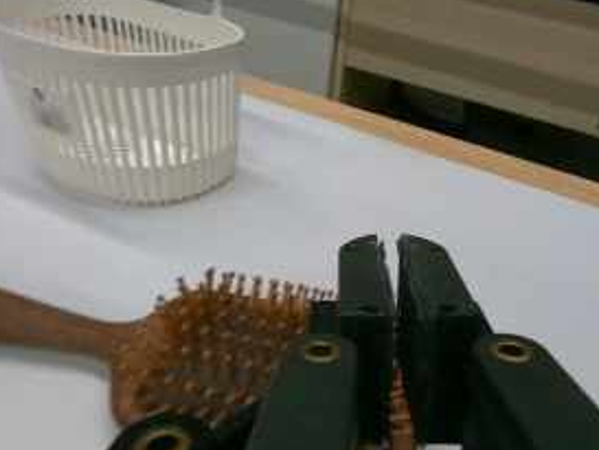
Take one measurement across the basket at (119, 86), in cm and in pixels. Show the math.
Real size ~ 13.2 cm
Opposite edges: (12, 93), (238, 93)
Size in the image = 238 - 12 = 226 px
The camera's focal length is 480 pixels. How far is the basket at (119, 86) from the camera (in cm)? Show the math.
Depth = focal length * real size / size in the image = 480 * 13.2 / 226 = 28.0 cm
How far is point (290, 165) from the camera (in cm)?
38.3
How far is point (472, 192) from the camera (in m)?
0.39
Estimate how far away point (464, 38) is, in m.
1.33
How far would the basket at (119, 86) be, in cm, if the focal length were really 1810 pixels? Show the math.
Depth = focal length * real size / size in the image = 1810 * 13.2 / 226 = 105.7 cm
